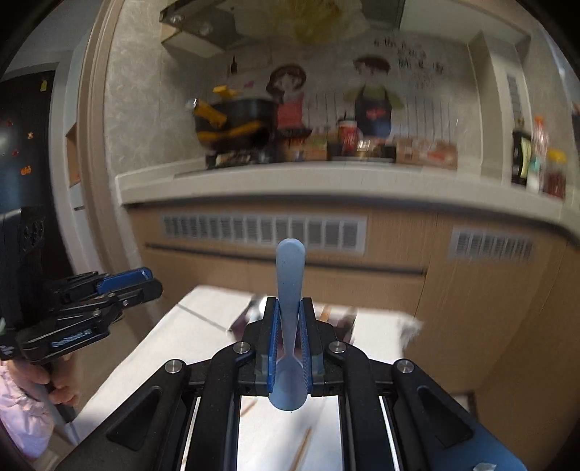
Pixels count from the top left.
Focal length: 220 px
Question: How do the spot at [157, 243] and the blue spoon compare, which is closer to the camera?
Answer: The blue spoon

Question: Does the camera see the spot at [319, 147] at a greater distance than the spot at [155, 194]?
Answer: Yes

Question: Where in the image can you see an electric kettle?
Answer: Electric kettle not visible

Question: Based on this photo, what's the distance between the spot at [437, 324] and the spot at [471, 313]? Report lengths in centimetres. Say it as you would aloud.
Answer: Ten centimetres

